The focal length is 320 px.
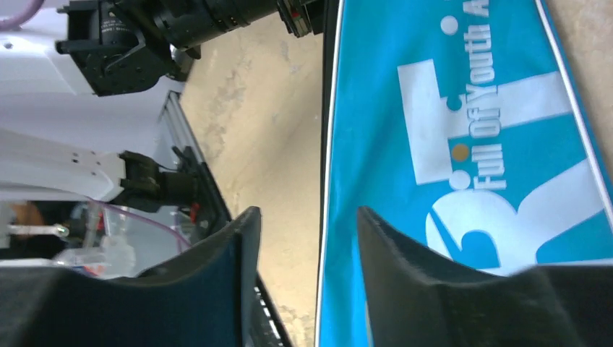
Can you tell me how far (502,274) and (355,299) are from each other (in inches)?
3.99

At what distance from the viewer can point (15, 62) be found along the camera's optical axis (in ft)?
0.847

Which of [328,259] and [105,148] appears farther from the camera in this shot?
[105,148]

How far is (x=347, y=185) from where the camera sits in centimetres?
23.7

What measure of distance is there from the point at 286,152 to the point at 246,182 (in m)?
0.105

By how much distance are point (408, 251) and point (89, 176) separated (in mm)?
486

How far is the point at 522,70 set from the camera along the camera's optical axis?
20.8 cm

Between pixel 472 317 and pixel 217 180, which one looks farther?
pixel 217 180

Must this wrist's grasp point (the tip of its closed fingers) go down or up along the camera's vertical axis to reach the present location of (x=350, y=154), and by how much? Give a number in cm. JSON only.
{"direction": "up", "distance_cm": 3.3}

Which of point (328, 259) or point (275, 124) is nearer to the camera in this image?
point (328, 259)

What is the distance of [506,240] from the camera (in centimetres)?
21.0

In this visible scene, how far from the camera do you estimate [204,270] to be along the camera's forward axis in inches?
2.90

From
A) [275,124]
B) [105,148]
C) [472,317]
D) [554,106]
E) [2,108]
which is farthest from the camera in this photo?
[105,148]

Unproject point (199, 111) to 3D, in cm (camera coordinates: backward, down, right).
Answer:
(-63.1, -13.5, -22.8)

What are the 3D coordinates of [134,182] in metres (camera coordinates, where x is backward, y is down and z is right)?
(-0.481, 0.006, -0.275)

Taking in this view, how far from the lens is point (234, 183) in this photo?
1.676 feet

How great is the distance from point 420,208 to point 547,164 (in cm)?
8.4

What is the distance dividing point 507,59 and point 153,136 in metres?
0.810

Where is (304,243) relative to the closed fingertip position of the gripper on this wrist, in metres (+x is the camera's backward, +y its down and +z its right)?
(-0.232, 0.064, -0.008)

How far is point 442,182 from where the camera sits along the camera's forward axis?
0.227 m

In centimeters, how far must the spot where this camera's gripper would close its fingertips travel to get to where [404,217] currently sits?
10.9

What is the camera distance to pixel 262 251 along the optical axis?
445 millimetres

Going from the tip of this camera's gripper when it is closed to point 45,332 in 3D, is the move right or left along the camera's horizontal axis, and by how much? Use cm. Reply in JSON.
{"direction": "left", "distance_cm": 2.6}

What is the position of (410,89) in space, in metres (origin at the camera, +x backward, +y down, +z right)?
(-0.233, -0.067, 0.073)

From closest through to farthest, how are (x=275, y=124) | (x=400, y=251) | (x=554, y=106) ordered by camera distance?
(x=400, y=251) < (x=554, y=106) < (x=275, y=124)

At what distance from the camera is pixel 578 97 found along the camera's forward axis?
0.190m

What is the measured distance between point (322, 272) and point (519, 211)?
14.2 centimetres
